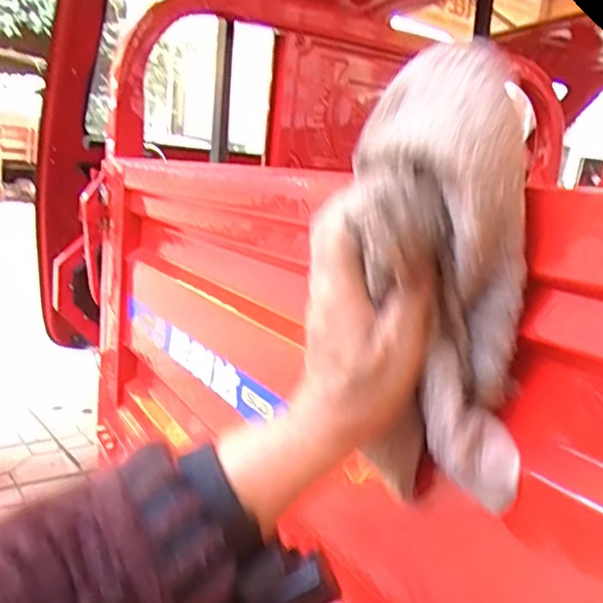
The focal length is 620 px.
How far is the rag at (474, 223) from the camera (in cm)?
32.8
